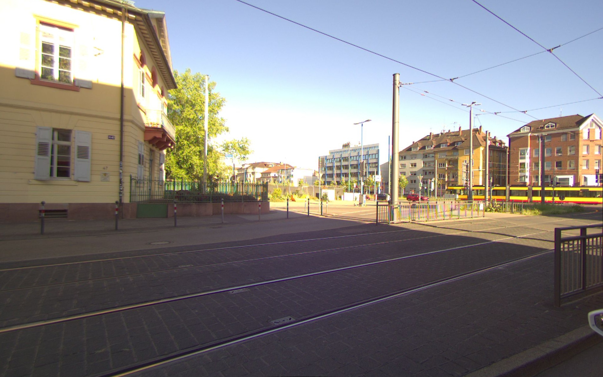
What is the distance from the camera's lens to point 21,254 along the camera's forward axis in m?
6.62

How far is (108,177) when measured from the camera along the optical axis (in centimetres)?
1360

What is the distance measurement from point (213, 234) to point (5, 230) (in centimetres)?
644

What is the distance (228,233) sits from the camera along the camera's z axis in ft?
32.3

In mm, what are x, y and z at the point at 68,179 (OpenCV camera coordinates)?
(-9734, -463, 12792)

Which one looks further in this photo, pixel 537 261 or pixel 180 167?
pixel 180 167

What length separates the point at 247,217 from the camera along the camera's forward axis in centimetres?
1505

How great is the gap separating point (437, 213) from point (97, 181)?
57.6 ft

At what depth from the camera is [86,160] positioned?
13065 mm

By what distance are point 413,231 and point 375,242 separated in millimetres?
2839

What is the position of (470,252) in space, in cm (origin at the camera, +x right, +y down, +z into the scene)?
(388, 137, 719)

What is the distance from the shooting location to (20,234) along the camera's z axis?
29.9 ft

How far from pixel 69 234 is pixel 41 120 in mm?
5761

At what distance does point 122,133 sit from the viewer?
13852 mm

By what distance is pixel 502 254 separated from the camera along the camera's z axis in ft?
22.7

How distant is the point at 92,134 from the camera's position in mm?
13241

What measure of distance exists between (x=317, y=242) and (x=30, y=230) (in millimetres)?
9083

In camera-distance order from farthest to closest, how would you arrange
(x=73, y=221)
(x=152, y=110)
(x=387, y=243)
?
(x=152, y=110)
(x=73, y=221)
(x=387, y=243)

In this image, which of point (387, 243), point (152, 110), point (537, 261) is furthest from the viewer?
point (152, 110)

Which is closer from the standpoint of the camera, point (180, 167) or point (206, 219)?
point (206, 219)

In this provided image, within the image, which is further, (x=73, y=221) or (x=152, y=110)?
(x=152, y=110)

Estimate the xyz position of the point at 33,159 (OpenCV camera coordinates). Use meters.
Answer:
(-10.64, -1.19, 12.15)

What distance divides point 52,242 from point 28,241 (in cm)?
67
